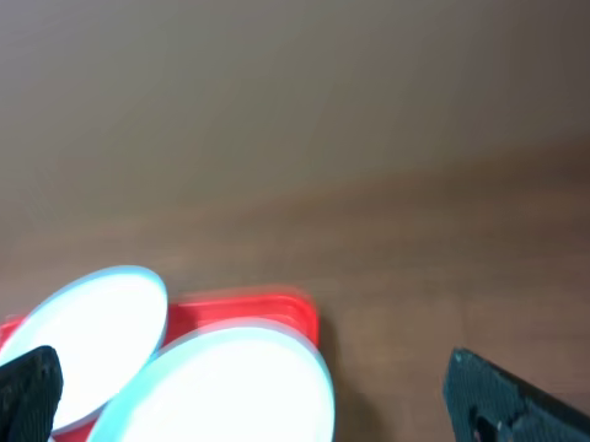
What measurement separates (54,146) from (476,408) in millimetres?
725

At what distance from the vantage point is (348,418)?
0.917 ft

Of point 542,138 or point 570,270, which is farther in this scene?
point 542,138

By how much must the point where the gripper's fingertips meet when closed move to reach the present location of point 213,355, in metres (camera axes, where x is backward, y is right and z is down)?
(-0.241, -0.060, 0.081)

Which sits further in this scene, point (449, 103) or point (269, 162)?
point (269, 162)

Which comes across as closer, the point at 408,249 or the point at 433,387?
the point at 433,387

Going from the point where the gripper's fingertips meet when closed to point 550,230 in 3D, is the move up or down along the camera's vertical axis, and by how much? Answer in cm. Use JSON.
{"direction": "up", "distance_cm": 2.6}

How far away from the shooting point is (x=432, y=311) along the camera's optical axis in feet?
1.156

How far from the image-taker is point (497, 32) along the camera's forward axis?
1.707ft

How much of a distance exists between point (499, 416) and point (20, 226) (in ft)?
2.845

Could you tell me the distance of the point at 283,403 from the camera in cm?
28.6

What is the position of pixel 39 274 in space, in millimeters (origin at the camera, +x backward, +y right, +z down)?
(-579, -396, 83)

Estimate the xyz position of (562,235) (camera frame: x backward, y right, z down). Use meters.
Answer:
(-0.403, 0.252, 0.013)

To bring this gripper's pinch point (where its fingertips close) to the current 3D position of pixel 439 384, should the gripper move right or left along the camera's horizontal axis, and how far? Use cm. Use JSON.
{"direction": "right", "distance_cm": 11.0}

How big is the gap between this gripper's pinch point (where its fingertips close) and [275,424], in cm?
20.9

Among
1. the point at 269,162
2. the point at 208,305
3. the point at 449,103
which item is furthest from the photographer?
the point at 269,162

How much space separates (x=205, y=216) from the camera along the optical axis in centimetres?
62.4

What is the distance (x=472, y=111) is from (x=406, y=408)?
17.23 inches

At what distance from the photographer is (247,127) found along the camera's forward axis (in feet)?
1.967

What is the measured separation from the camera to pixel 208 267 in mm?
491

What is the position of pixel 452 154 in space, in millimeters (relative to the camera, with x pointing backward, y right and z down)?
(-604, 227, -98)

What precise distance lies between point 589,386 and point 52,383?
308 mm

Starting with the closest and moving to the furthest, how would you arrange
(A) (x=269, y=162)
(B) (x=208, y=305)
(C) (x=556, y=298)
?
(C) (x=556, y=298) → (B) (x=208, y=305) → (A) (x=269, y=162)

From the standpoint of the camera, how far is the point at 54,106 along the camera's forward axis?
0.599 m

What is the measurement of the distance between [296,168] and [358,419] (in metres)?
0.416

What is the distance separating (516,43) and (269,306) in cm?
45.1

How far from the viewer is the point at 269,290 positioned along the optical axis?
0.425 metres
